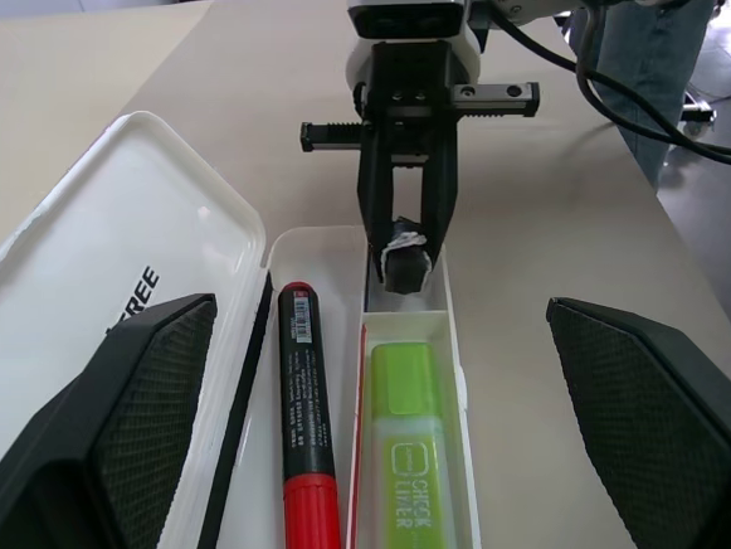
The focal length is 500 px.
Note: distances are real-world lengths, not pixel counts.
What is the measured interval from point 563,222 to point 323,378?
16.7cm

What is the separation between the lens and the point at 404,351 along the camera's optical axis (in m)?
0.196

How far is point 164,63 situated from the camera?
1.721 ft

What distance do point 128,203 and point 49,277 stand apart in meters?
0.049

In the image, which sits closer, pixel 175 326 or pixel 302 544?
pixel 175 326

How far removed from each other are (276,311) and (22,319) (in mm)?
121

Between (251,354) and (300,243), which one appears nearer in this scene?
(251,354)

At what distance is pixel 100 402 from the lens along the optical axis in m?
0.060

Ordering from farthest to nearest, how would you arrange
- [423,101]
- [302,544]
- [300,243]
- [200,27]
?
[200,27]
[300,243]
[423,101]
[302,544]

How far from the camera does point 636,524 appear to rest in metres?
0.074

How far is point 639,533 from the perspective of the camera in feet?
0.241

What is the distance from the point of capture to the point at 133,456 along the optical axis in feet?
0.211

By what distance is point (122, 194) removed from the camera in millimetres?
182

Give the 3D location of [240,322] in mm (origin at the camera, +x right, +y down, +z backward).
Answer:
(-54, 21, -212)

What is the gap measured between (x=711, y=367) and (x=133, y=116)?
204mm

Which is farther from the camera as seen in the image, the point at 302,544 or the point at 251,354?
the point at 251,354

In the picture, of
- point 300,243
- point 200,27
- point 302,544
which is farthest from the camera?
point 200,27

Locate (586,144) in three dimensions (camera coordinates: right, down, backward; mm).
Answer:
(148, -87, -335)

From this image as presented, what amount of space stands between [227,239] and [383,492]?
0.421 ft

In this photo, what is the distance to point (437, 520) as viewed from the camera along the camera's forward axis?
15.6 centimetres

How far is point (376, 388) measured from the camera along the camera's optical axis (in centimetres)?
18.8

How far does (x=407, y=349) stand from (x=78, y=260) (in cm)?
12.0

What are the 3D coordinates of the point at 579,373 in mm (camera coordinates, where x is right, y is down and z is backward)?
(39, 18, -91)
